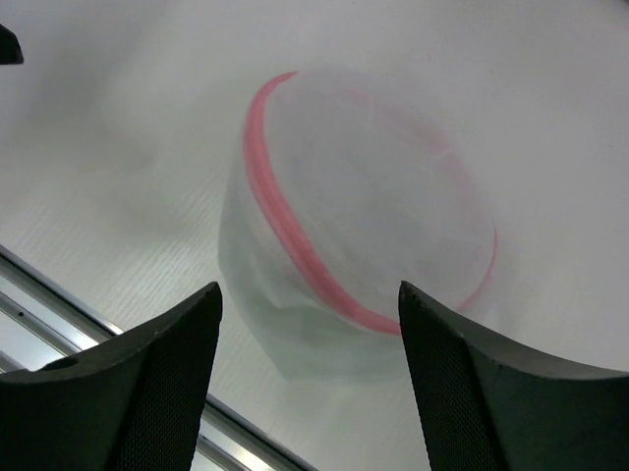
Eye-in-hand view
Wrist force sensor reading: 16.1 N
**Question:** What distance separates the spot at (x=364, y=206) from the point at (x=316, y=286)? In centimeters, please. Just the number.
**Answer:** 6.6

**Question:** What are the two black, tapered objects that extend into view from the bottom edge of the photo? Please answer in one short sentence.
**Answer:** They are the fingers of the gripper.

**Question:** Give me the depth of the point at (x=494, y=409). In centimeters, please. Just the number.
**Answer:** 7.1

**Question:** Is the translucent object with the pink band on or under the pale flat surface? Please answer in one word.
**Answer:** On

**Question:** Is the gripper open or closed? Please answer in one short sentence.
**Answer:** The gripper is open.

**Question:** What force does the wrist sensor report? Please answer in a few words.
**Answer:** 16.1 N

